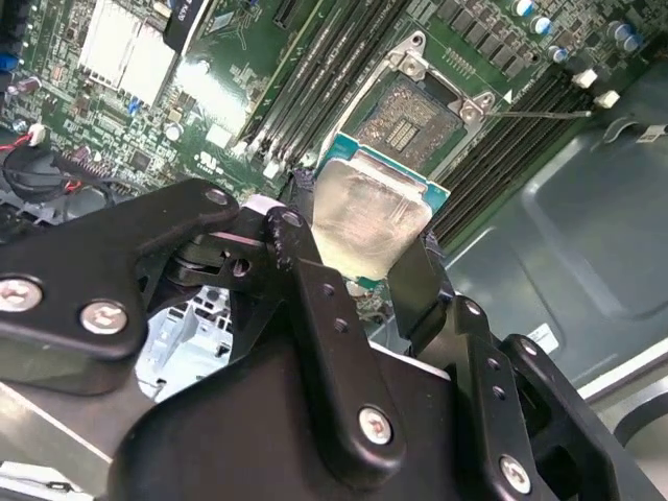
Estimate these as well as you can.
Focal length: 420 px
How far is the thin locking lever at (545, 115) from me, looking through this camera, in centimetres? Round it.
Roughly 25 cm

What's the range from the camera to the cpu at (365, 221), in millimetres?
Roughly 147 mm

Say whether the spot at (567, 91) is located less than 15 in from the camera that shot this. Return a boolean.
True

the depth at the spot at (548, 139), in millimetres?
Roughly 261 mm

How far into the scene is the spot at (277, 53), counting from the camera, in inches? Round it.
Roughly 9 in

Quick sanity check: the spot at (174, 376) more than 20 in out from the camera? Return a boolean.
False

